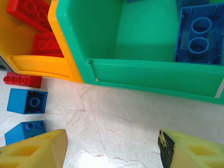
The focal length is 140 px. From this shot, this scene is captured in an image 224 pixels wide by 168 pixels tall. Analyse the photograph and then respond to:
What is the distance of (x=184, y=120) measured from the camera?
0.120 metres

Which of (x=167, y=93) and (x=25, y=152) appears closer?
(x=25, y=152)

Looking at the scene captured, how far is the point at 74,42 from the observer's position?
0.102 metres

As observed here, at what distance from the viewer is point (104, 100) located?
0.158m

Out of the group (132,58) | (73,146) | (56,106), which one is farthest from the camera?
(56,106)

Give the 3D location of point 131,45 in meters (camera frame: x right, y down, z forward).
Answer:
(0.023, -0.042, 0.149)

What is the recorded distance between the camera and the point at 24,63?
164 millimetres

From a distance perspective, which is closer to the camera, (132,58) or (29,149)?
(29,149)

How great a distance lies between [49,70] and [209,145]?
0.490 ft

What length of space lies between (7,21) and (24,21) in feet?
0.057

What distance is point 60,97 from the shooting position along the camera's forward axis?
0.190 meters

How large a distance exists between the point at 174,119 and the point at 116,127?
0.058m

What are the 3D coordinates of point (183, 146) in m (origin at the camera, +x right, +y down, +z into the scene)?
(0.035, 0.030, 0.066)

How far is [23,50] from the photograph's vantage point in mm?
182

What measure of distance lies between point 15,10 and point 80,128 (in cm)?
15.4

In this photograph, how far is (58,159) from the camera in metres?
0.080

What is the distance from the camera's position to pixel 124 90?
14.9 centimetres

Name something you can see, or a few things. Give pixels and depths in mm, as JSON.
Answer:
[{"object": "green bin", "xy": [150, 75], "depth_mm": 96}]
